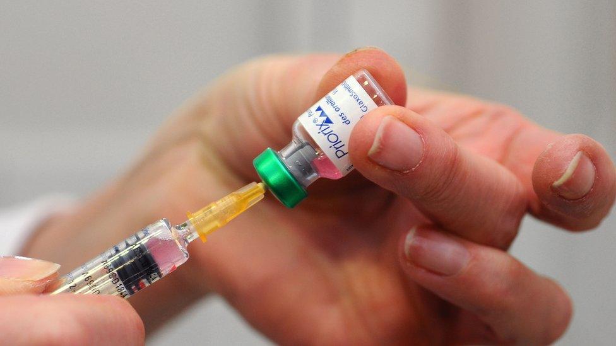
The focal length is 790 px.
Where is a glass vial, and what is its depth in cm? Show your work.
Position in the image: (320, 140)
Endpoints: (272, 193), (374, 79)
Size in pixels = √((374 − 272)² + (193 − 79)²) = 153 px
True size ≈ 3.3 cm
Depth = focal length × true size / size in pixels = 790 × 3.3 / 153 = 17.0 cm
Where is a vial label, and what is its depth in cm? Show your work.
Position in the image: (337, 121)
Endpoints: (327, 157), (351, 75)
Size in pixels = √((351 − 327)² + (157 − 75)²) = 85 px
True size ≈ 1.8 cm
Depth = focal length × true size / size in pixels = 790 × 1.8 / 85 = 16.7 cm
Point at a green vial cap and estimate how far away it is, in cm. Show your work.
Position in the image: (279, 178)
Endpoints: (259, 154), (298, 202)
Size in pixels = √((298 − 259)² + (202 − 154)²) = 62 px
True size ≈ 1.3 cm
Depth = focal length × true size / size in pixels = 790 × 1.3 / 62 = 16.6 cm
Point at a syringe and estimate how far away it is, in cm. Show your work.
Position in the image: (153, 249)
Endpoints: (51, 292), (263, 190)
Size in pixels = √((263 − 51)² + (292 − 190)²) = 235 px
True size ≈ 5.3 cm
Depth = focal length × true size / size in pixels = 790 × 5.3 / 235 = 17.8 cm
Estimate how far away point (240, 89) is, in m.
0.226
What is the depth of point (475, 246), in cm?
19.1
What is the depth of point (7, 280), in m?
0.160
